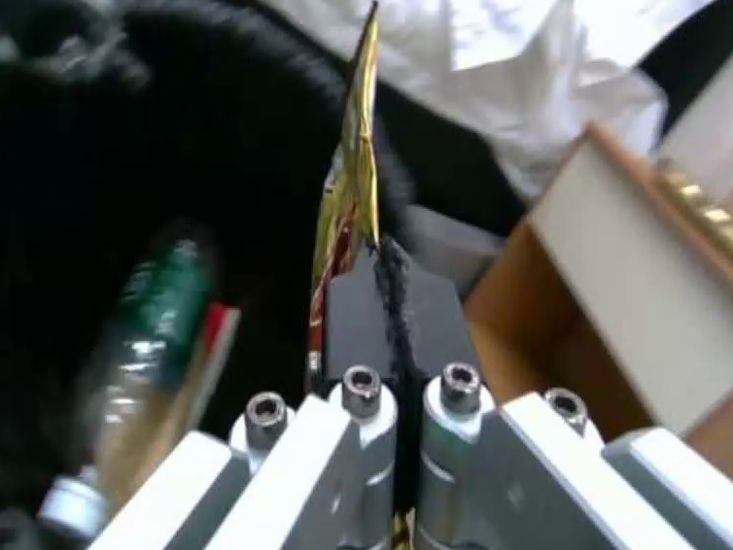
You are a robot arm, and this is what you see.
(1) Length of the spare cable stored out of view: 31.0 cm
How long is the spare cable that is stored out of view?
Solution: The spare cable is 31.0 cm long.
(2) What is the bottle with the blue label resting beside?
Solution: The label is green, not blue.
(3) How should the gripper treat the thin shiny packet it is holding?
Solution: Keep a steady pinch on it so the thin, flexible packet doesn't slip out.
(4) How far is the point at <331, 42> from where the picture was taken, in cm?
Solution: 66.3cm
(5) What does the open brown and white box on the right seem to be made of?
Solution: It seems to be made of cardboard.
